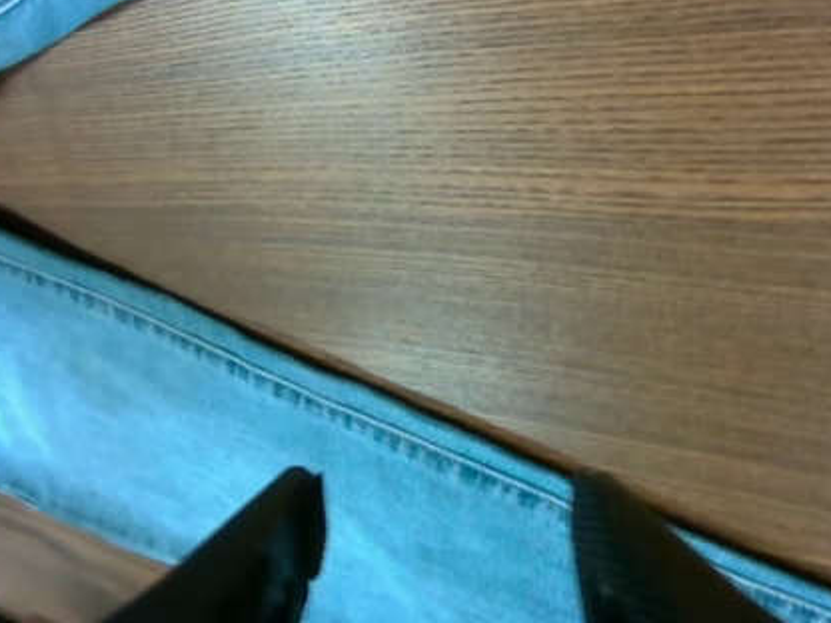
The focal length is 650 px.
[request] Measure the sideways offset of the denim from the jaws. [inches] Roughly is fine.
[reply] left by 10
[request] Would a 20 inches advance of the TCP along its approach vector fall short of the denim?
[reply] no
